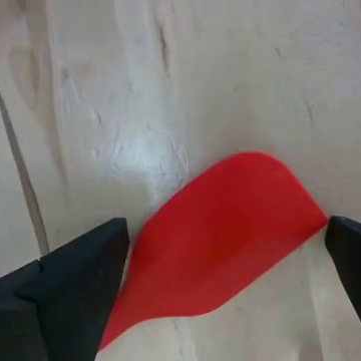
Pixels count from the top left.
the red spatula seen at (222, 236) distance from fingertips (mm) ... 24
